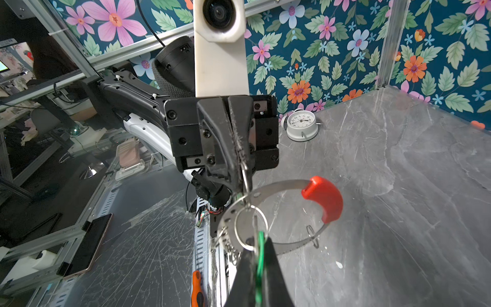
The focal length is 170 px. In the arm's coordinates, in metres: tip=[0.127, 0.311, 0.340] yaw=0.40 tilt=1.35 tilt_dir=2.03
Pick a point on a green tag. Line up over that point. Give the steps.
Green tag: pixel (260, 239)
Spot straight below the gripper: (255, 246)
Offset right in the picture ≈ 0.006 m
Offset up in the picture ≈ -0.001 m
Picture right, in the arm's axes = (cos(yaw), sin(yaw)) = (cos(0.40), sin(0.40)) = (0.921, 0.389)
Picture up, in the arm's axes = (-sin(yaw), cos(yaw)) = (-0.389, 0.921)
Move = offset right * picture right + offset up * picture up = 0.006 * (0.921, 0.389) + (-0.001) * (-0.389, 0.921) = (0.006, 0.001) m
Goal = tip + move = (0.127, 0.311) + (0.006, 0.001) = (0.133, 0.312) m
Length of the move = sqrt(0.006^2 + 0.001^2) = 0.006 m
Already lined up (within 0.02 m)? 0.006 < 0.02, so yes
